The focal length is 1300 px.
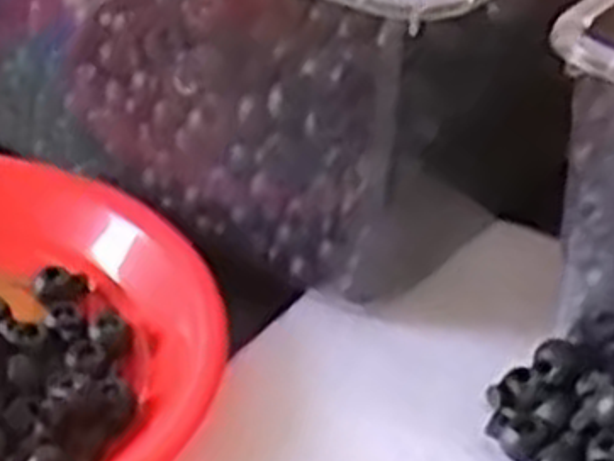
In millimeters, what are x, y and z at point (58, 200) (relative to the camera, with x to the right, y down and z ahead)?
(-105, -12, 540)

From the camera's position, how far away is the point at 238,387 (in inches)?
18.26

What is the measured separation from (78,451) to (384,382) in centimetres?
11.8

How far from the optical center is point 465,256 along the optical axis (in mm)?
597

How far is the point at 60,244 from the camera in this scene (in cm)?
53.5

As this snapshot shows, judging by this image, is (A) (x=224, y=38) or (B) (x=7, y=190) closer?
(A) (x=224, y=38)

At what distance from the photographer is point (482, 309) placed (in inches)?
23.34

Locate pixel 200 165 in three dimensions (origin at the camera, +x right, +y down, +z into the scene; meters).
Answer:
(-0.043, -0.027, 0.525)

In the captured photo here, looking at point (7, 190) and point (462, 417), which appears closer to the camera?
point (462, 417)

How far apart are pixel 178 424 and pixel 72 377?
0.047m

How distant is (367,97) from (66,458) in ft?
0.538

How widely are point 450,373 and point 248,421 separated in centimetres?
8.2

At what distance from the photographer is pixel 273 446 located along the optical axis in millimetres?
441

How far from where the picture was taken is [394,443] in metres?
0.456

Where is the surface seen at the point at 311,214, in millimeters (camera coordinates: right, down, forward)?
(2, -6, 506)

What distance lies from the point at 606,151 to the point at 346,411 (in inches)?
5.03

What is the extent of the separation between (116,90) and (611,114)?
0.207 meters

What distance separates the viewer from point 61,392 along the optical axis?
446 millimetres

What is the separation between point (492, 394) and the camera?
47.3cm

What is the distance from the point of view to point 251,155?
505mm
